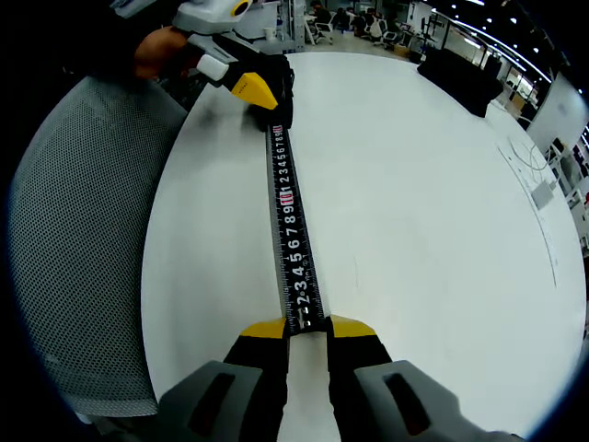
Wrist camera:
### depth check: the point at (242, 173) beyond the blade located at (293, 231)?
yes

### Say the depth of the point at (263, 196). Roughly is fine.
~0.17m

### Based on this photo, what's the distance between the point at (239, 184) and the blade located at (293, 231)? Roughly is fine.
~0.08m

